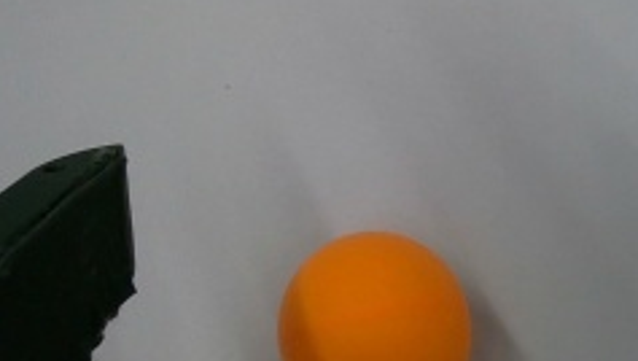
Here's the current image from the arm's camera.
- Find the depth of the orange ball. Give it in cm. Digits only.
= 11.0
